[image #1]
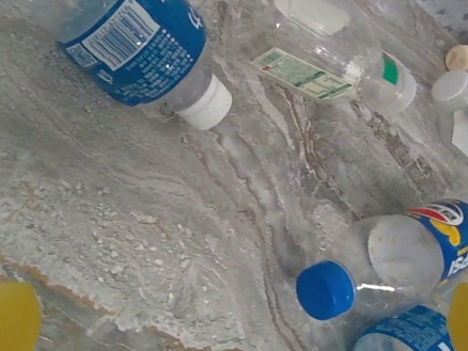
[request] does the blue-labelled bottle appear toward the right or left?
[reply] right
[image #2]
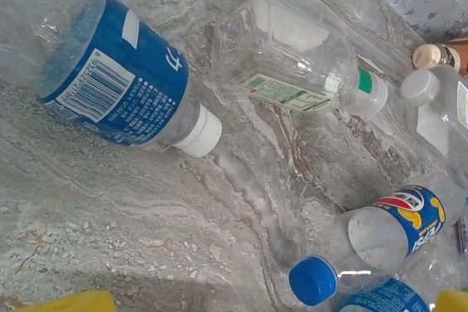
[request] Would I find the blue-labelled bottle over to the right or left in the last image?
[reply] left
